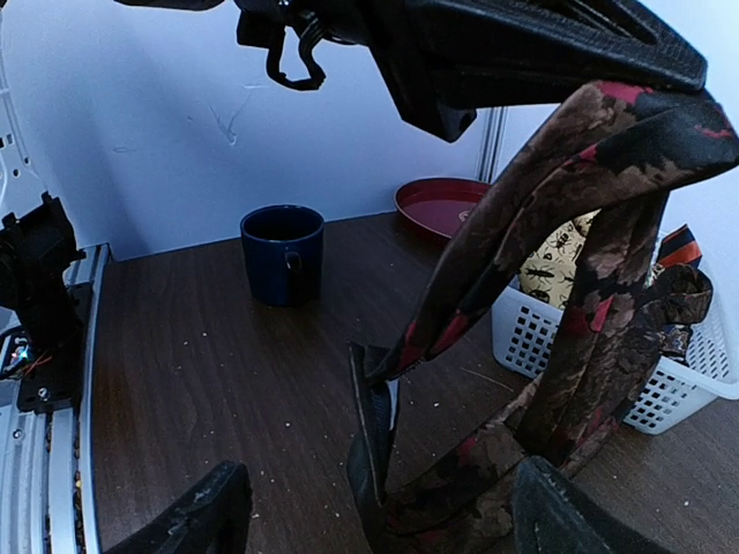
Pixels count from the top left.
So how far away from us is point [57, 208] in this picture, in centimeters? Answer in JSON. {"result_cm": 27.2}
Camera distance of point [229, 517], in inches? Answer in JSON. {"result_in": 3.1}
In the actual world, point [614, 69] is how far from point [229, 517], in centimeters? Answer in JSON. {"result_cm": 14.4}
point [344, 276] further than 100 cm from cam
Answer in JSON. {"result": false}
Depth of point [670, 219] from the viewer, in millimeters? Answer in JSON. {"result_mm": 473}
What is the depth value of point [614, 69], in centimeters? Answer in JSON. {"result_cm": 7.4}
